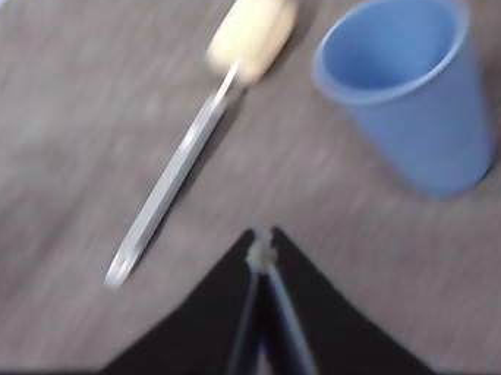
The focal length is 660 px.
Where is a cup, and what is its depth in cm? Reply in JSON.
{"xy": [396, 62], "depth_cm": 39.8}
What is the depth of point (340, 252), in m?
0.41
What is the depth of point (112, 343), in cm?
44.5
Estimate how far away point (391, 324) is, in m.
0.36
